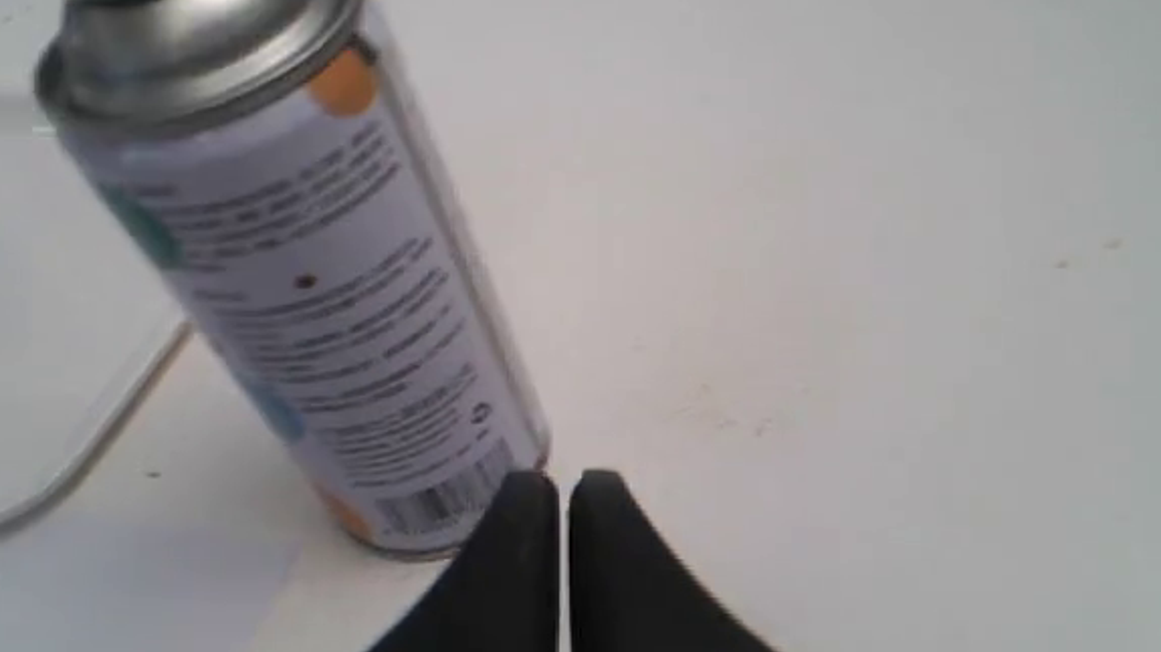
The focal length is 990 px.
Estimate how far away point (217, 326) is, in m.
0.184
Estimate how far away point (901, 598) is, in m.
0.211
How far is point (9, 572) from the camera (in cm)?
26.5
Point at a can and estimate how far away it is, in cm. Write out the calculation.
Pixel: (287, 265)
Edge pixels: (166, 281), (413, 98)
Span in pixels = sqrt((413 - 166)^2 + (281 - 98)^2) = 307 px
True span: about 5.4 cm
Distance = focal length * true span / span in pixels = 990 * 5.4 / 307 = 17.4 cm
